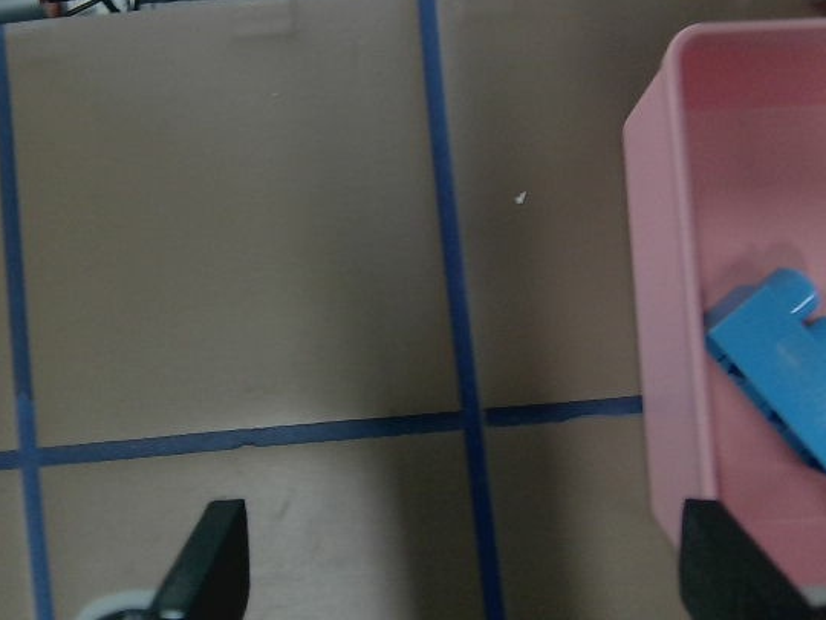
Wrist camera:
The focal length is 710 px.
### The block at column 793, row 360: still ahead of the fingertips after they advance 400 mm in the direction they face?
no

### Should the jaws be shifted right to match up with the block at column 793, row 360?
yes

